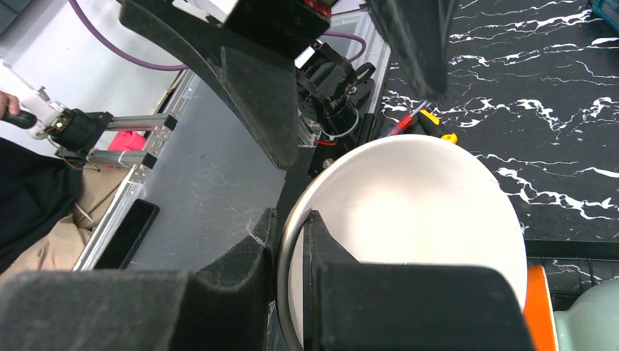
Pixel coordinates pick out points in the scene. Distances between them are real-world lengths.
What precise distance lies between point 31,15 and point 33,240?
79.8 centimetres

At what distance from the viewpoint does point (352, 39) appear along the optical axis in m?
0.634

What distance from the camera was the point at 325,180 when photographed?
13.7cm

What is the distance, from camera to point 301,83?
40.9 cm

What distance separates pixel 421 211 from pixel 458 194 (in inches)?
0.79

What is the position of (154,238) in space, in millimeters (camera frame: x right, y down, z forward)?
(-303, 115, 613)

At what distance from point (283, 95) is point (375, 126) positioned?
1.116 ft

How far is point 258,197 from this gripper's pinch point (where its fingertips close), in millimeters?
401

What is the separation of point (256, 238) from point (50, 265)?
910 mm

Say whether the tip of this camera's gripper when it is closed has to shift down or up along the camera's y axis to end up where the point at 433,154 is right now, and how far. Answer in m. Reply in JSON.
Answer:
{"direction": "up", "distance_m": 0.029}

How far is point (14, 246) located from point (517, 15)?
120.1 cm

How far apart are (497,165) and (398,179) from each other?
0.305 m

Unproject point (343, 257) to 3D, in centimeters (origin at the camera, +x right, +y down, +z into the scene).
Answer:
(0.9, 2.2, 8.8)

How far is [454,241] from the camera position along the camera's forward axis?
0.524 feet

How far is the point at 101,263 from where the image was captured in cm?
63.6

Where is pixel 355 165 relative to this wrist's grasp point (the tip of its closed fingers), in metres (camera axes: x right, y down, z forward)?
(0.029, -0.024, -0.005)

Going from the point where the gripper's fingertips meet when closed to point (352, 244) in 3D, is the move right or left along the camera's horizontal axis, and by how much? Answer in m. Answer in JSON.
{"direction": "right", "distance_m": 0.030}

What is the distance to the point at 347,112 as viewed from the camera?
474 millimetres

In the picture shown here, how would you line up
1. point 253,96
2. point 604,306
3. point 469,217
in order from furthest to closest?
point 604,306 → point 253,96 → point 469,217

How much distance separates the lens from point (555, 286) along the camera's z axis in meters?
0.314

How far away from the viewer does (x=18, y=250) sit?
2.657 feet

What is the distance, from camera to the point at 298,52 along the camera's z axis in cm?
19.9

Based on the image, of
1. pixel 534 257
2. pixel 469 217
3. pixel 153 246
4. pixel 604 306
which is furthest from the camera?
pixel 153 246

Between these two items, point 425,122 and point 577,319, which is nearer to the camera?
point 577,319

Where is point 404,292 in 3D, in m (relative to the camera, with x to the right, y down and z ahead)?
(0.009, 0.011, 0.032)

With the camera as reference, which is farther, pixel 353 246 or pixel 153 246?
pixel 153 246

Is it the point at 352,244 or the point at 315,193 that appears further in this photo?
the point at 352,244
